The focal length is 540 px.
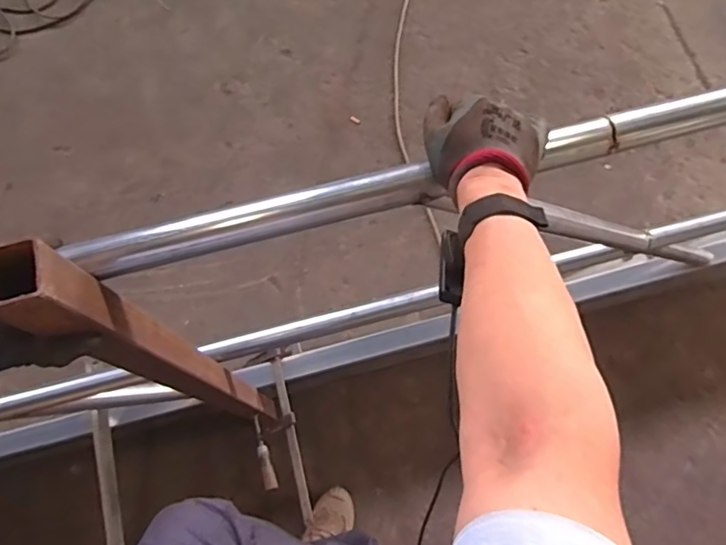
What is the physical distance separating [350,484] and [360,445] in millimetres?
91

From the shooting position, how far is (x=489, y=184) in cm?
44.6

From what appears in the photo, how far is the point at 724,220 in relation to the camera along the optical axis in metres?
0.972

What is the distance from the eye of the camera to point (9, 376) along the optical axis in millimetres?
1289

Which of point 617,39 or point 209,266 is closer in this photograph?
point 209,266

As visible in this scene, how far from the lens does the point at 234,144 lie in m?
1.546

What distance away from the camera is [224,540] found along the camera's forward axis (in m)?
0.806

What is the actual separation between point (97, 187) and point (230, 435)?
0.797 m

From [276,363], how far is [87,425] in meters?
0.419

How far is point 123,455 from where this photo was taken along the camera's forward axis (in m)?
1.198

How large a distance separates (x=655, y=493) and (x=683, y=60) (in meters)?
1.223

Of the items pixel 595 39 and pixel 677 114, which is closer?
pixel 677 114

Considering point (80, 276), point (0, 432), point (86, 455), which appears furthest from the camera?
point (86, 455)

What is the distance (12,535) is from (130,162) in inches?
37.92

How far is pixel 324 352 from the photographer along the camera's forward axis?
3.839 feet

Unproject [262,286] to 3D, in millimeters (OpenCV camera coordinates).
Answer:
(-267, 37, 1410)

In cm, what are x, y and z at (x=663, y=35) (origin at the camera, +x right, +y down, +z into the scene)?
(91.9, -72.6, 165.0)

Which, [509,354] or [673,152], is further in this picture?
[673,152]

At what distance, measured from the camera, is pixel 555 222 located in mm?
706

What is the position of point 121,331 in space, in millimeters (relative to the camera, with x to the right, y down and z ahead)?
(-228, 56, 504)

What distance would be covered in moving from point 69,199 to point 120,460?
0.776 m

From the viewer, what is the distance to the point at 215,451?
1.267 meters

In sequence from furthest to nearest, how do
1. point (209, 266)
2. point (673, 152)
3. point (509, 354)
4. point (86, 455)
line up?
1. point (673, 152)
2. point (209, 266)
3. point (86, 455)
4. point (509, 354)
